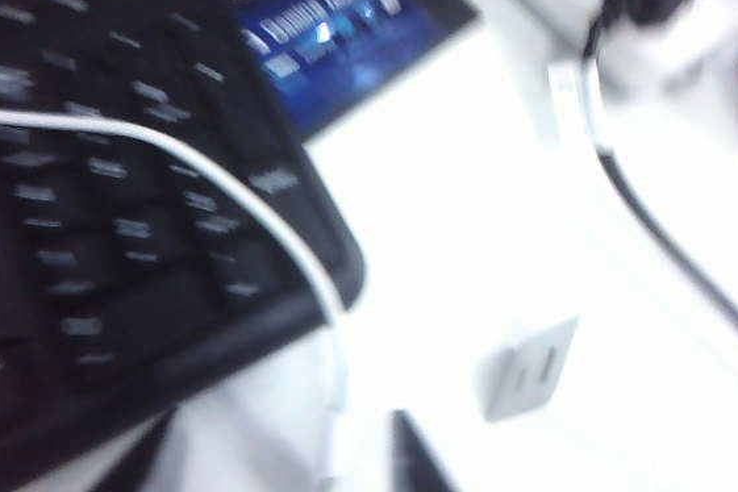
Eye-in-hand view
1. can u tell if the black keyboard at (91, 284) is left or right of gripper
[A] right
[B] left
[B]
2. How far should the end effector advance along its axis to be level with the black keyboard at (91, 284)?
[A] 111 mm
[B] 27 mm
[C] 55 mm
[C]
